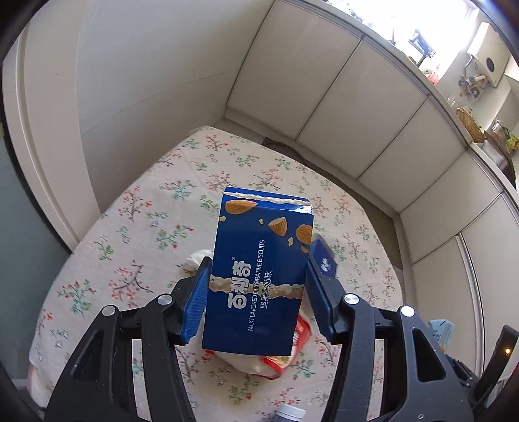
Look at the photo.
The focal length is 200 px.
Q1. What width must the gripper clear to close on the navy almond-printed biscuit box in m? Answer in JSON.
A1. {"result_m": 0.052}

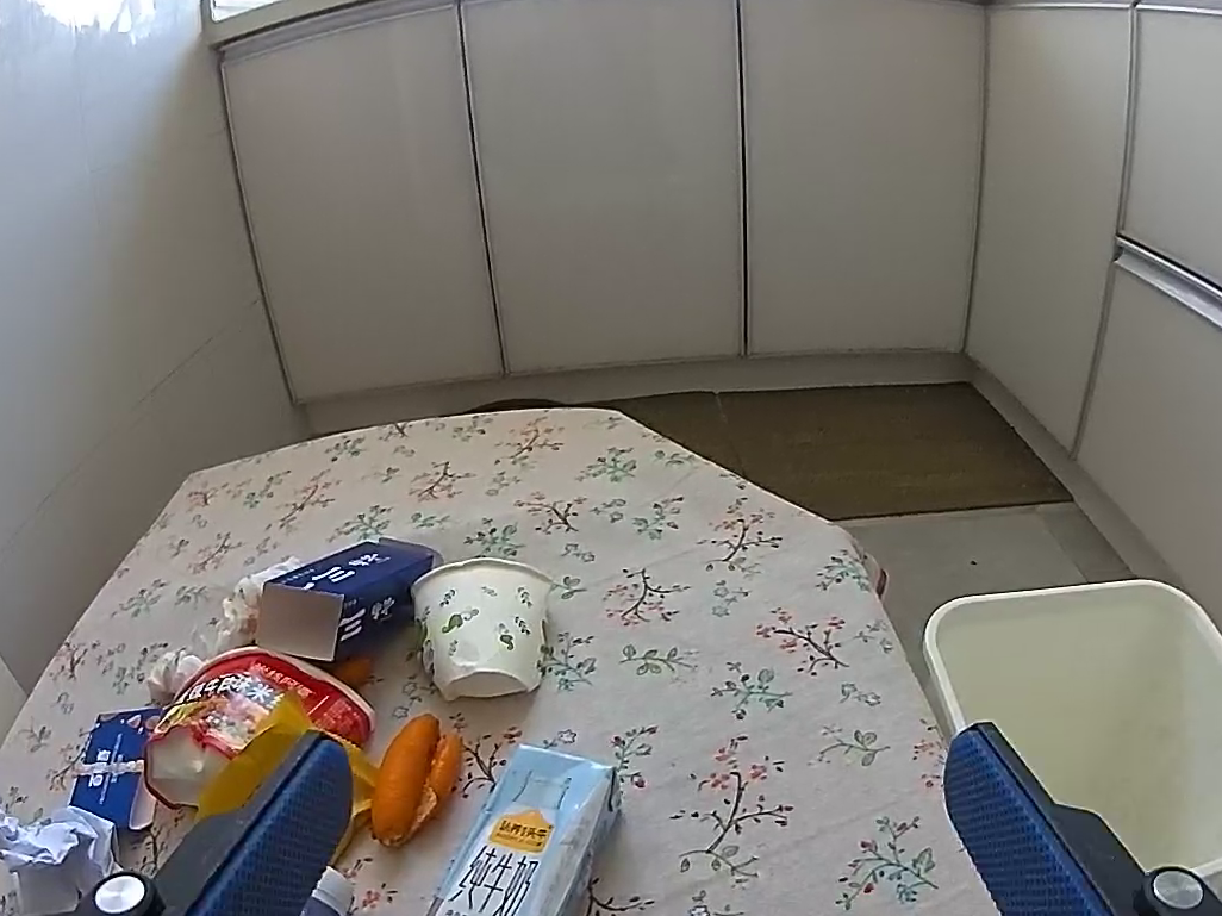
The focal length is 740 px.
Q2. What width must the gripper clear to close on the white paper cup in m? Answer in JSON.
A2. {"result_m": 0.073}

